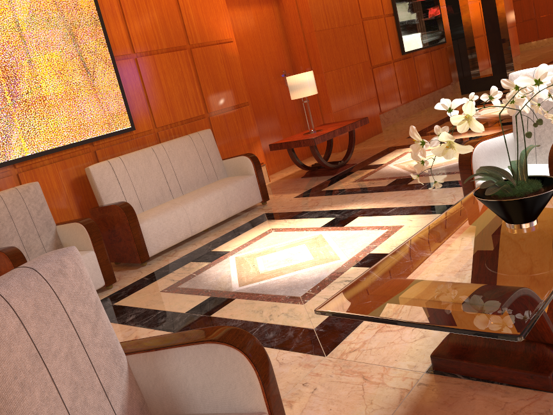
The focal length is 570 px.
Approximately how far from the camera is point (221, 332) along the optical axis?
5.79 feet

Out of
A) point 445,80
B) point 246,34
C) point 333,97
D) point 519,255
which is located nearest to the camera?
point 519,255

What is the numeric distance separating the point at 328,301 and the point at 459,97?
1066 centimetres

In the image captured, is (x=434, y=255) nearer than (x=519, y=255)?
No

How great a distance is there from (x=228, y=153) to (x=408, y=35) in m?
5.36

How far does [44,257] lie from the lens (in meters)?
1.68

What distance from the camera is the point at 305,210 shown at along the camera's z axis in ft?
18.1

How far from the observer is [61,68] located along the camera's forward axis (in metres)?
5.20

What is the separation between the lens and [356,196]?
5553 millimetres

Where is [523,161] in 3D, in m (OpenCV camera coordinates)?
(1.02, -0.19, 2.34)

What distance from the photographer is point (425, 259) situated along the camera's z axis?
2.21 m

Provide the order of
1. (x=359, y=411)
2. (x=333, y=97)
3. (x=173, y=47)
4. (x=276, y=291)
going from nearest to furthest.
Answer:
(x=359, y=411) < (x=276, y=291) < (x=173, y=47) < (x=333, y=97)

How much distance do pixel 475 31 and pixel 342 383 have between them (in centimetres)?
1264

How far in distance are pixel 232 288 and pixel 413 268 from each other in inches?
76.4

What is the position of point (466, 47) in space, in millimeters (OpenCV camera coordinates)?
(3904, -3299, 11613)

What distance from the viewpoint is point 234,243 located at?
16.4ft

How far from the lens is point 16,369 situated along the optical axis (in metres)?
1.42

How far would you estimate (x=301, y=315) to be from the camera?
3.20 m

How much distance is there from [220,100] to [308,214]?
221 cm

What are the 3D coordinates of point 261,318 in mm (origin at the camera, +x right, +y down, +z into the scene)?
(-87, 641, 3287)

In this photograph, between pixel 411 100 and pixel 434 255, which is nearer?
pixel 434 255

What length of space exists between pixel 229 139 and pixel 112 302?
3147 millimetres
